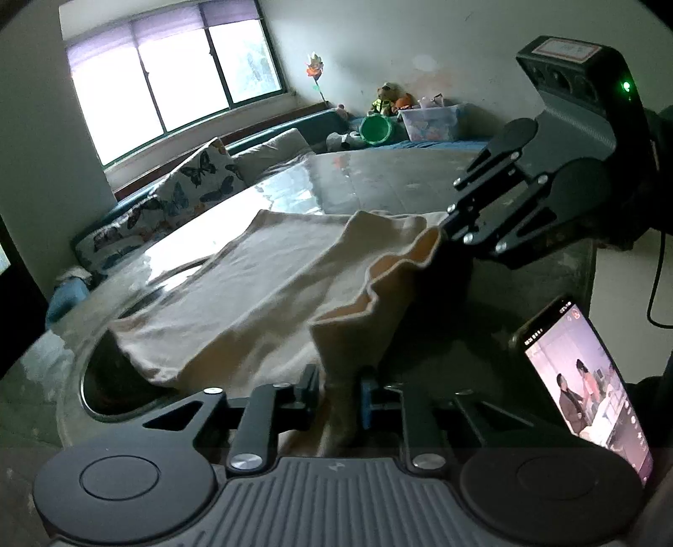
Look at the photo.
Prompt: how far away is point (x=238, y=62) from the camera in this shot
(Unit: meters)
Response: About 2.38 meters

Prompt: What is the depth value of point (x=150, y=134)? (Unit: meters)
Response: About 2.09 meters

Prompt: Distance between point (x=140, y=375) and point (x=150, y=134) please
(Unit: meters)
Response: About 2.79 meters

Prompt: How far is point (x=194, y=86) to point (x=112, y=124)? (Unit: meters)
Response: About 0.85 meters

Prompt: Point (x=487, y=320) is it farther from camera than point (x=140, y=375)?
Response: No

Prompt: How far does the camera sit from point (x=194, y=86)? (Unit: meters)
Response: About 2.20 meters

